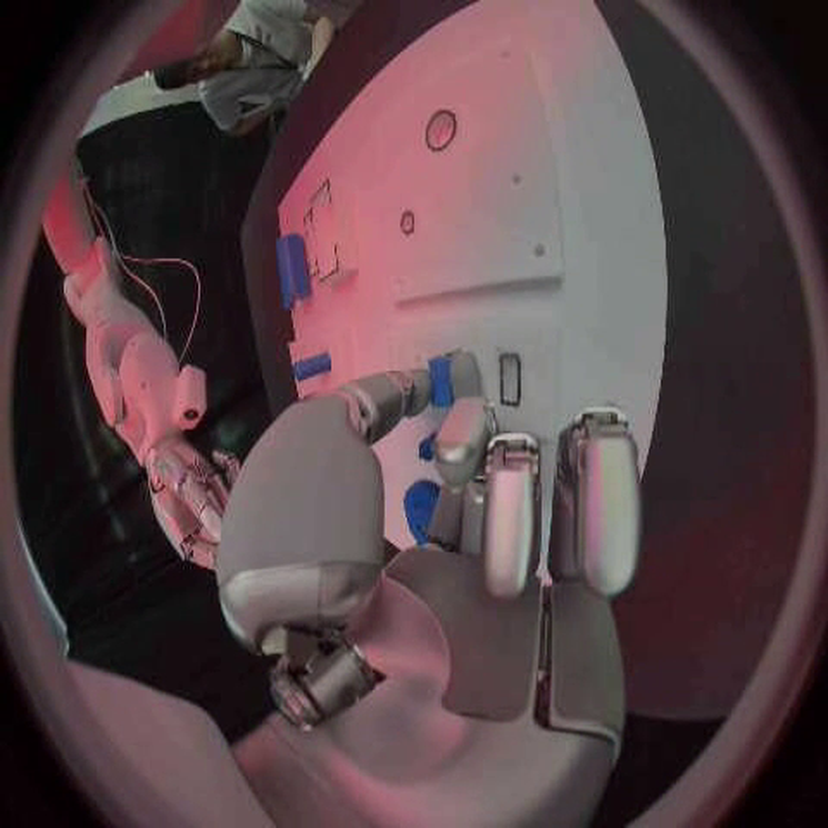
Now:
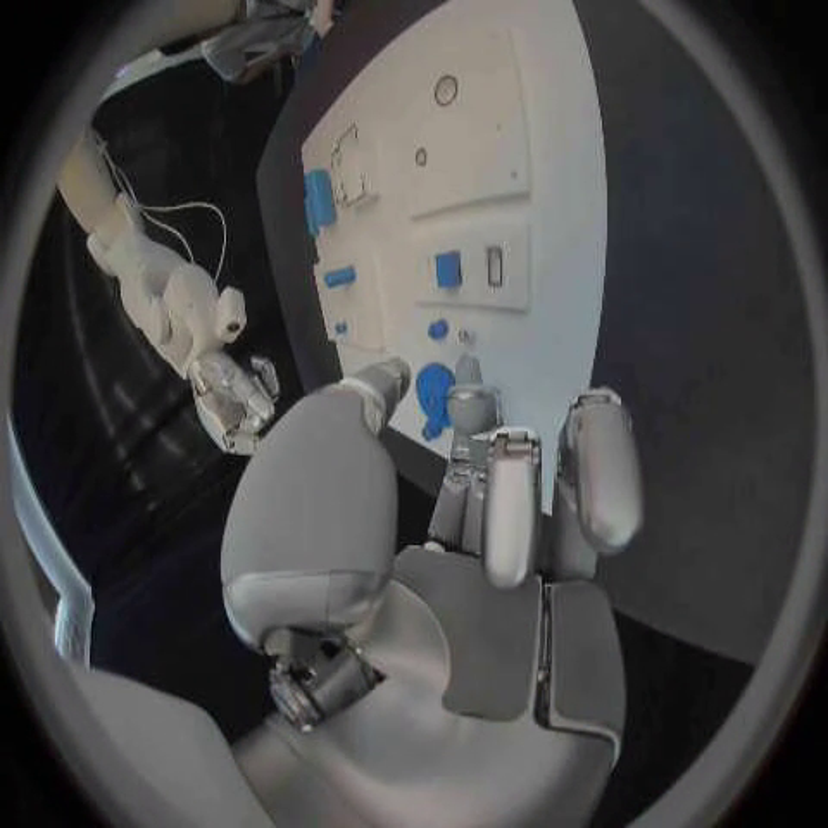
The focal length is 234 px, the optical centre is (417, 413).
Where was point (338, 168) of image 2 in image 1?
[313, 233]
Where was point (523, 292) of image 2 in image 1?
[549, 418]
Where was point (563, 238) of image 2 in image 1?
[606, 344]
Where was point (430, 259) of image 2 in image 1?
[421, 359]
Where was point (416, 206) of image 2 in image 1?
[402, 288]
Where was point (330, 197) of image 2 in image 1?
[304, 268]
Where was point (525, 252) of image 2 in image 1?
[553, 363]
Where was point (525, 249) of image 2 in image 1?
[554, 358]
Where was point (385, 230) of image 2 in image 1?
[364, 315]
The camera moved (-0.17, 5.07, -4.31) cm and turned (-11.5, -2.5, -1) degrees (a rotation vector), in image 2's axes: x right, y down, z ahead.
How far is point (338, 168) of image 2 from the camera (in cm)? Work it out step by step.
Same point in image 1: (313, 233)
Lens distortion: too large to triangulate
Depth ≈ 21.5 cm
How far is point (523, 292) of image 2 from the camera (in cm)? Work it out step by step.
Same point in image 1: (549, 418)
Lens distortion: too large to triangulate
Depth ≈ 15.2 cm
